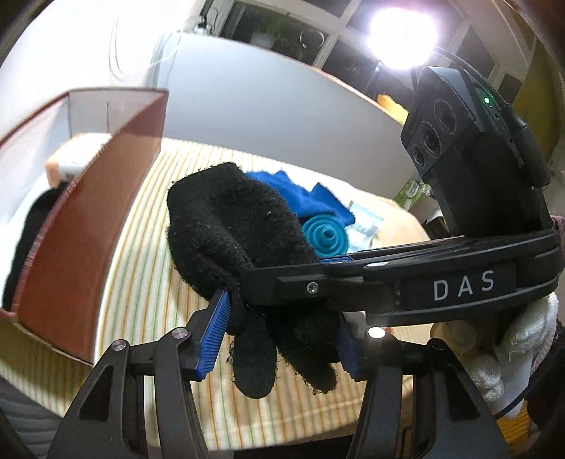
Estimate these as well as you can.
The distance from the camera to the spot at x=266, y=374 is 10.3 centimeters.
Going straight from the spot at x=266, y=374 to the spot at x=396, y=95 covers 183.5 centimeters.
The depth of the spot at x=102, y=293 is 13.3 centimeters.
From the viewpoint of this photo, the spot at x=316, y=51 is 97.6 centimeters away.
